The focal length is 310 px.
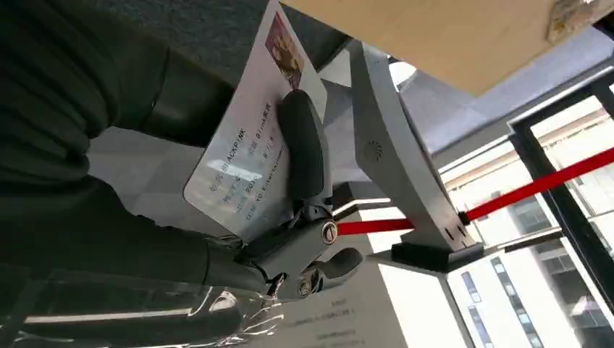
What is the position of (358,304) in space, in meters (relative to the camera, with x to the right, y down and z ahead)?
(0.493, 1.233, 3.017)

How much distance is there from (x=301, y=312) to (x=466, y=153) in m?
2.45

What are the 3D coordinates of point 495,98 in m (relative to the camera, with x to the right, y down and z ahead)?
(1.518, -0.632, 2.510)

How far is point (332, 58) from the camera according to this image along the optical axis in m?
1.41

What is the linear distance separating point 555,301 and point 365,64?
2.96m

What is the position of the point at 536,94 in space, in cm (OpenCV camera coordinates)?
(198.8, -71.3, 269.8)

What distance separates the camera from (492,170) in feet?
10.75

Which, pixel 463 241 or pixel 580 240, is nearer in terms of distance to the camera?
pixel 463 241

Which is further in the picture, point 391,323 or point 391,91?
point 391,323

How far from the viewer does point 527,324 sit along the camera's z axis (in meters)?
2.94

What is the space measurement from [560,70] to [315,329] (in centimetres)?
322.7

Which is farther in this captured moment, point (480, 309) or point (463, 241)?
point (480, 309)

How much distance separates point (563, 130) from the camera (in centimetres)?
289.4

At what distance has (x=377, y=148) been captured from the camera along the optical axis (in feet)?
4.23

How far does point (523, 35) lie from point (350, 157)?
2260 millimetres

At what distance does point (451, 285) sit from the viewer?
3.44m

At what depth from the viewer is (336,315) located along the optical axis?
3.17 m

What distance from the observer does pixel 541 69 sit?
2.28 meters

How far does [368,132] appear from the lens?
1.33 metres

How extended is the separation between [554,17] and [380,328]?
292.9cm

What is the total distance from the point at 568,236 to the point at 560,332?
866 mm
